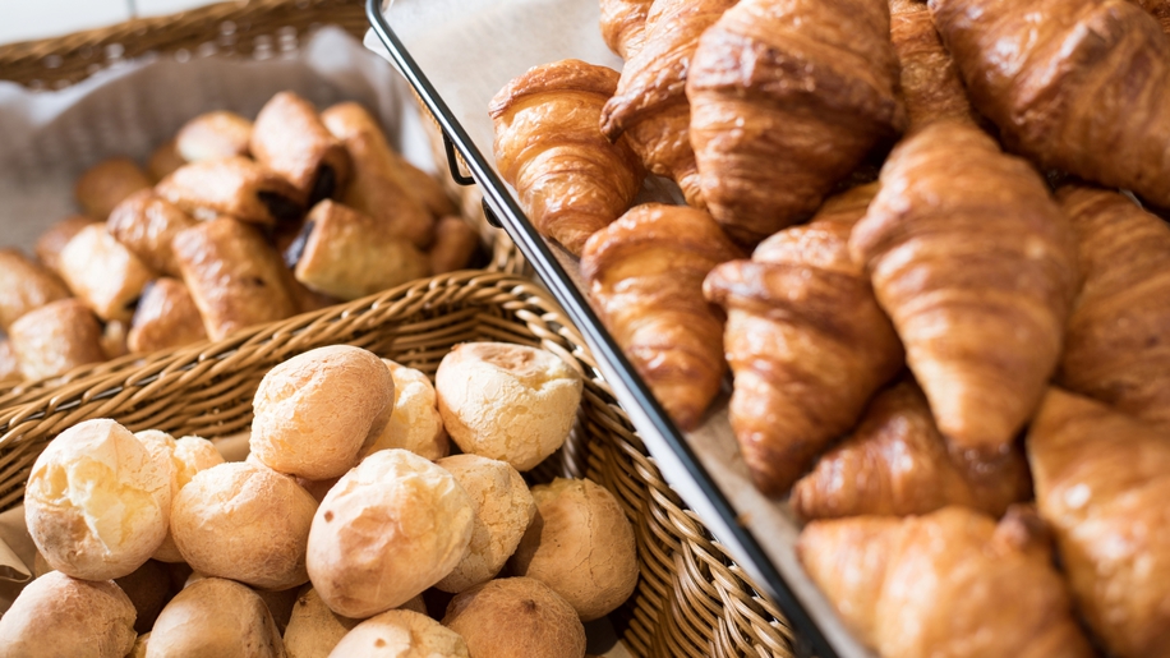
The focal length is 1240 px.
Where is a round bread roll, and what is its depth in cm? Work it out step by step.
Location: (387, 533)
Opposite edges: (321, 597), (448, 474)
Apparent size = sqrt((448 - 321)**2 + (597 - 474)**2) = 177 px
Actual size ~ 6.4 cm
Depth = focal length * actual size / apparent size = 1240 * 6.4 / 177 = 44.8 cm
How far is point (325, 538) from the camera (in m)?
0.447
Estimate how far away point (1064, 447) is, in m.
0.352
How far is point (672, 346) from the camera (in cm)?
40.1
